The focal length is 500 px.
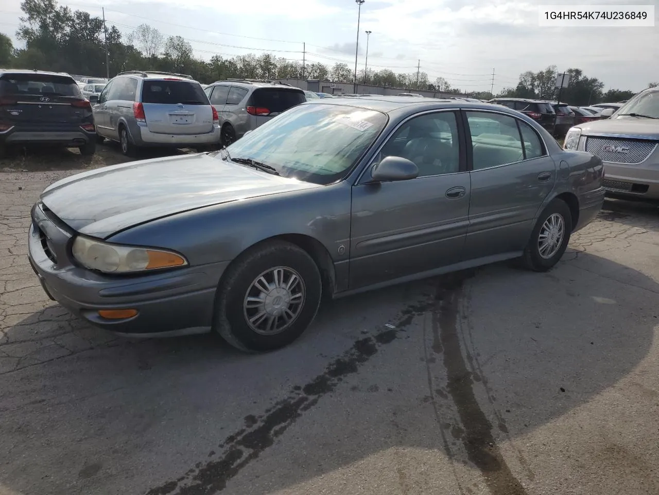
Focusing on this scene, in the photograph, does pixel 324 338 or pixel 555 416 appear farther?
pixel 324 338

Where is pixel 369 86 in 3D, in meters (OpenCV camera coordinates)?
(4.25, -17.14, 53.25)

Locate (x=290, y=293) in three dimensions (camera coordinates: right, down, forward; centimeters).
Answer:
(-25, 30, 325)

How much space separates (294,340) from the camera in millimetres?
3387

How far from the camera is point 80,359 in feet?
10.1

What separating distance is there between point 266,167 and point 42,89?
7521 mm

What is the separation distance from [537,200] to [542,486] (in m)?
2.99

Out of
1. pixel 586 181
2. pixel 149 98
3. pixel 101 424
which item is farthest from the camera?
pixel 149 98

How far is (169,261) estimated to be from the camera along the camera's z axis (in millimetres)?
2738

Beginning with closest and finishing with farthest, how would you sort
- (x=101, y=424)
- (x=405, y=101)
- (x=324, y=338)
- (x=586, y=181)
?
1. (x=101, y=424)
2. (x=324, y=338)
3. (x=405, y=101)
4. (x=586, y=181)

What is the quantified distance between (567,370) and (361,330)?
4.57 ft

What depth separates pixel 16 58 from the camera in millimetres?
72938

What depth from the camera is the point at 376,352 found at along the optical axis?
133 inches

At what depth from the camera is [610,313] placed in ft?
13.8

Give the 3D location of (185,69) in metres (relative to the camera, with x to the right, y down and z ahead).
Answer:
(-16.65, -20.51, 57.62)

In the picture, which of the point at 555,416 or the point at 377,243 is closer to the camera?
the point at 555,416

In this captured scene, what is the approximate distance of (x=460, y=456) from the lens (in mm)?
2441

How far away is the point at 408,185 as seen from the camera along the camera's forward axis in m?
3.69

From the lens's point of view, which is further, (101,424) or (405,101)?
(405,101)

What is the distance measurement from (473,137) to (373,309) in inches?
65.7

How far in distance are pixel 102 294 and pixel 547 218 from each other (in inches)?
157

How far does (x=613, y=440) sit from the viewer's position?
103 inches

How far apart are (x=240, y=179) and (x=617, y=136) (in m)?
6.74
